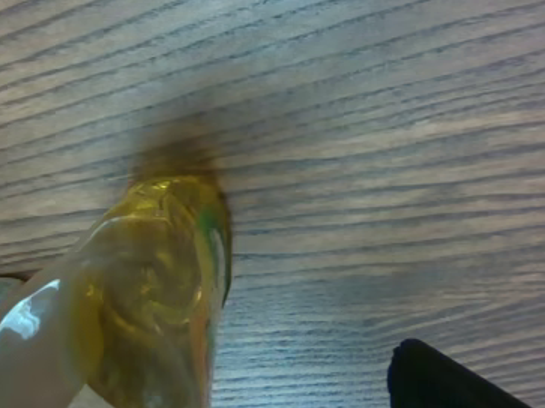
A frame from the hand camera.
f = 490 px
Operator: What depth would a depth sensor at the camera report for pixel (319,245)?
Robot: 0.194 m
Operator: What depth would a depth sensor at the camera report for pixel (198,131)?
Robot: 0.182 m
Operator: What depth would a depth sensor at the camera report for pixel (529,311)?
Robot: 0.204 m
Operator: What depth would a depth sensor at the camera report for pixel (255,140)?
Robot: 0.184 m
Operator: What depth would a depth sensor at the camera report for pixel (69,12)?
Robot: 0.170 m
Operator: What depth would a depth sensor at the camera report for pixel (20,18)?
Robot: 0.169 m
